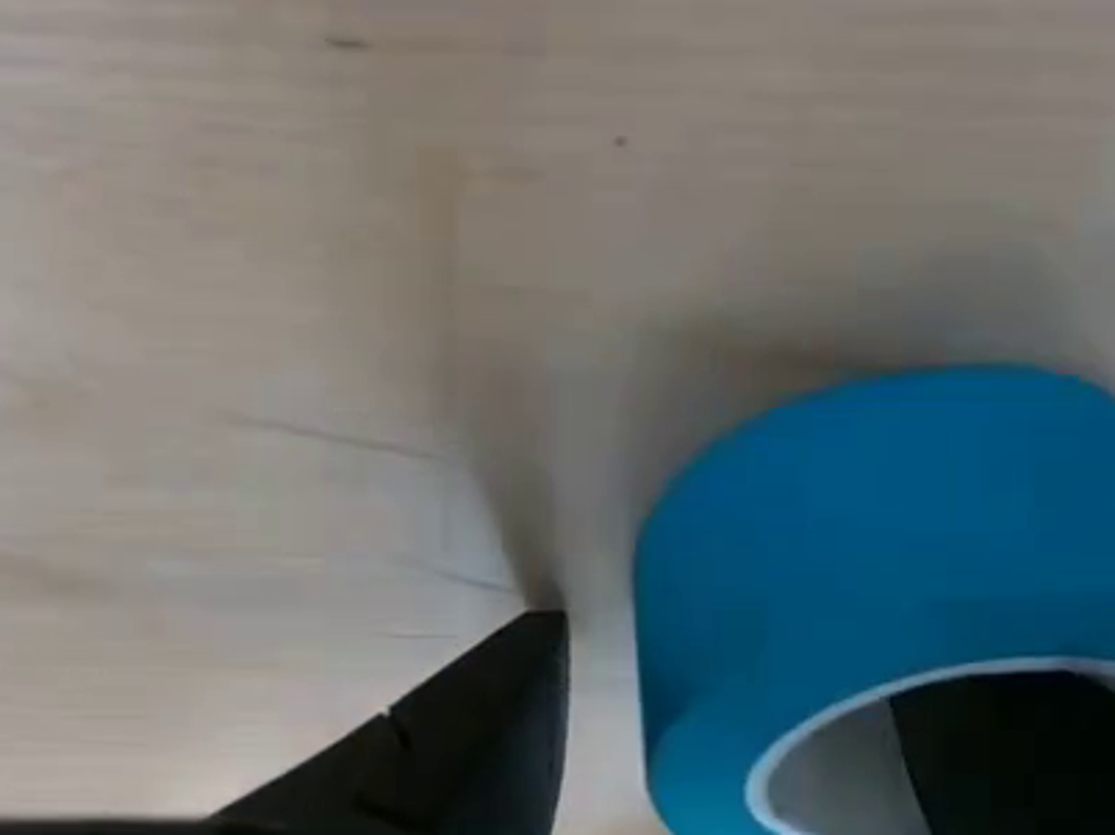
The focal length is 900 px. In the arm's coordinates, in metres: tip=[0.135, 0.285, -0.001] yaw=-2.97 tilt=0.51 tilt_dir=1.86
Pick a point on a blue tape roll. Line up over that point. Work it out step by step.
Blue tape roll: pixel (955, 600)
Where the gripper would land: (727, 636)
Gap right in the picture ≈ 0.013 m
Gap up in the picture ≈ 0.034 m
Picture right, in the arm's axes = (cos(yaw), sin(yaw)) = (cos(-2.97), sin(-2.97)) = (-0.985, -0.171)
Picture up, in the arm's axes = (-sin(yaw), cos(yaw)) = (0.171, -0.985)
Move = gap right * picture right + gap up * picture up = 0.013 * (-0.985, -0.171) + 0.034 * (0.171, -0.985) = (-0.007, -0.036) m
Goal = tip + move = (0.135, 0.285) + (-0.007, -0.036) = (0.128, 0.249) m
Length of the move = sqrt((-0.007)^2 + (-0.036)^2) = 0.037 m
Lined up already (within 0.02 m)? 0.037 >= 0.02, so no
